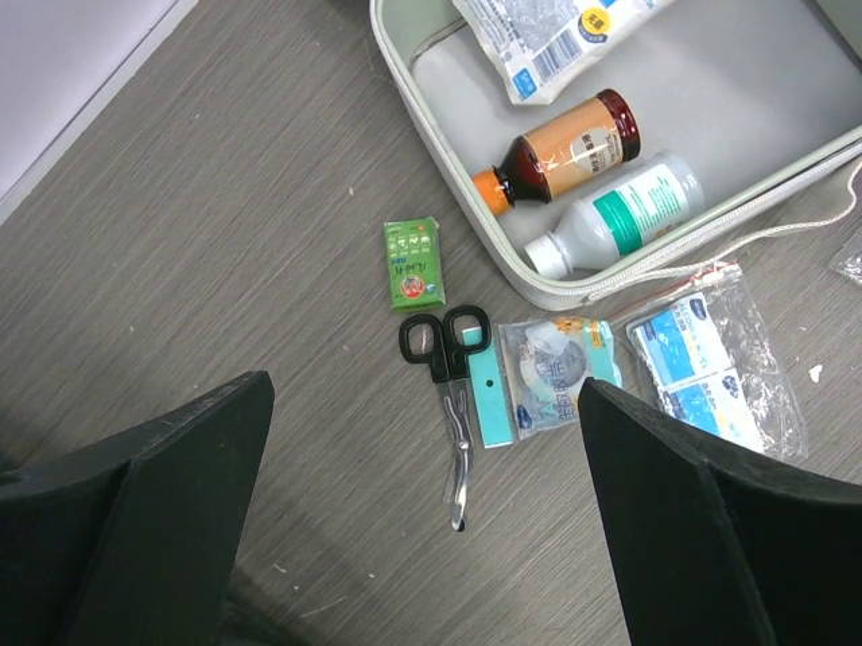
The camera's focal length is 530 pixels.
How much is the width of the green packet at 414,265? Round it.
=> Around 3 centimetres, I'd say.
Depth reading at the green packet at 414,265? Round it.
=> Looks like 35 centimetres.
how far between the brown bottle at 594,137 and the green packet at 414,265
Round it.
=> Roughly 13 centimetres.
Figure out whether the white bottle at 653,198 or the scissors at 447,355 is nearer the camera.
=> The white bottle, I think.
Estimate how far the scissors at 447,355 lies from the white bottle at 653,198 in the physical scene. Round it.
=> About 16 centimetres, straight-line.
